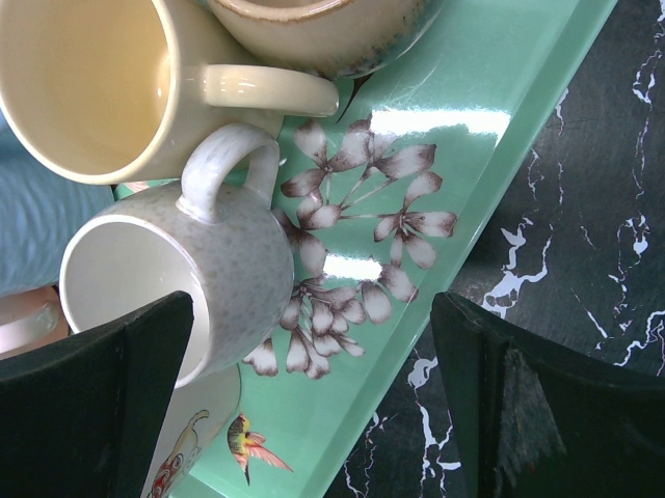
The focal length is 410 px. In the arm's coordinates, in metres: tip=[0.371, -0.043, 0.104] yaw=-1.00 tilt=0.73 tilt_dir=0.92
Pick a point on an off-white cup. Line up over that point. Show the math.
Off-white cup: pixel (177, 270)
Where the gripper would land: (358, 253)
Gap right in the picture ≈ -0.101 m
Gap up in the picture ≈ -0.010 m
Picture right, in the arm's axes = (cos(yaw), sin(yaw)) = (cos(-1.00), sin(-1.00)) = (0.540, -0.841)
Picture up, in the arm's axes = (-sin(yaw), cos(yaw)) = (0.841, 0.540)
Move = gap right × picture right + gap up × picture up = -0.101 × (0.540, -0.841) + (-0.010) × (0.841, 0.540) = (-0.063, 0.080) m
Target = tip + move = (0.371, -0.043) + (-0.063, 0.080) = (0.308, 0.037) m
Distance to move = √((-0.063)² + 0.080²) = 0.102 m
Lined up before moving (within 0.02 m)? 0.102 ≥ 0.02, so no
